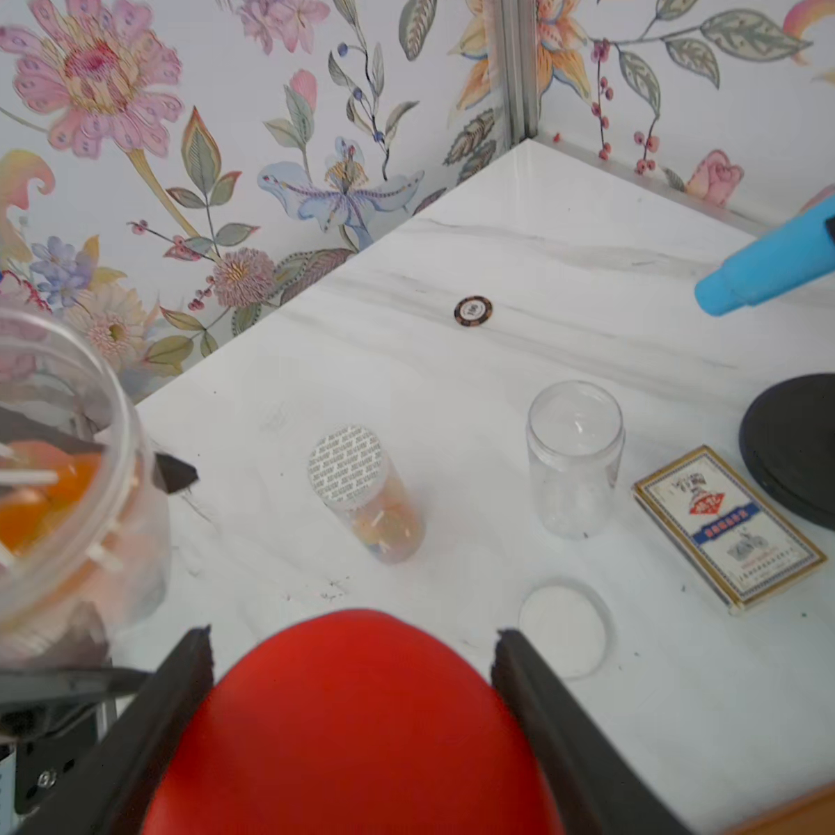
<question>To drag the blue microphone away from the red lid, should I pull it rightward in the picture?</question>
<answer>yes</answer>
<question>Suppose the picture is reflected across a vertical line. Would the blue microphone then sit to the left or right of the red lid?</question>
<answer>left</answer>
<question>First claim: the red lid is nearer the camera than the blue microphone. Second claim: the blue microphone is nearer the camera than the red lid. Which is false, the first claim or the second claim?</question>
<answer>the second claim</answer>
<question>If pixels are streamed from the bottom row upward, does the red lid arrive after the blue microphone?</question>
<answer>no</answer>
<question>Moving straight at a fixed speed, which of the blue microphone or the red lid would take the camera more seconds to touch?</question>
<answer>the blue microphone</answer>
